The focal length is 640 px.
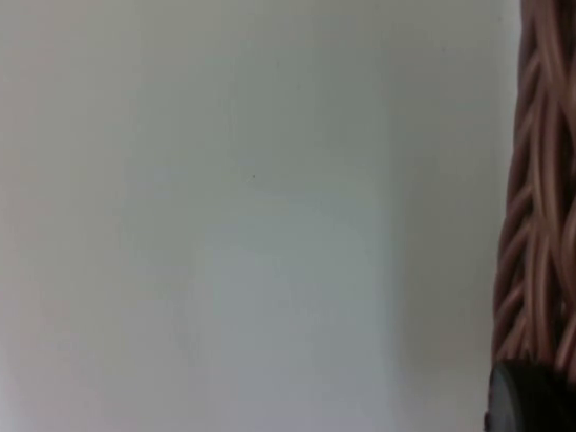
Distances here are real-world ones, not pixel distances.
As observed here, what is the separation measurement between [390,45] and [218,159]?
0.272ft

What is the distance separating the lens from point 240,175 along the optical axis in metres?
0.239

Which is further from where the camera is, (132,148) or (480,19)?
(480,19)

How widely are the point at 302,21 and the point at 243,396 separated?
145 millimetres

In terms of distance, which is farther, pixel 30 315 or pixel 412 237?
pixel 412 237

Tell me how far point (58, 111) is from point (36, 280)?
0.184 ft

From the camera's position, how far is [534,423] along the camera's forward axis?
115mm

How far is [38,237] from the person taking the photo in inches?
8.49

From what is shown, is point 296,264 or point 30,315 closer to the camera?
point 30,315

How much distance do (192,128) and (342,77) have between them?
0.063 metres

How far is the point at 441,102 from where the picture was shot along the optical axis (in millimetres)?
267

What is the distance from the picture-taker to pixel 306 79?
9.64 inches

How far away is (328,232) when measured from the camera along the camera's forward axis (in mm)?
257

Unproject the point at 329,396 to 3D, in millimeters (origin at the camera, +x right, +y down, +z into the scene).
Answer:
(17, 75, 266)

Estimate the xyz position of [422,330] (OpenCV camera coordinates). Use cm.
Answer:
(5.9, 5.1, 28.0)

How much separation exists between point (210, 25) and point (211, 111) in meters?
0.029

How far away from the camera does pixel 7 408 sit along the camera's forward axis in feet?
0.717

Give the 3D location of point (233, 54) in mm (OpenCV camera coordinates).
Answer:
(-19, -58, 233)

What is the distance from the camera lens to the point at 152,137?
0.226m

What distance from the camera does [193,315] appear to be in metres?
0.239

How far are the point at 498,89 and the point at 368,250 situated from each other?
0.297ft
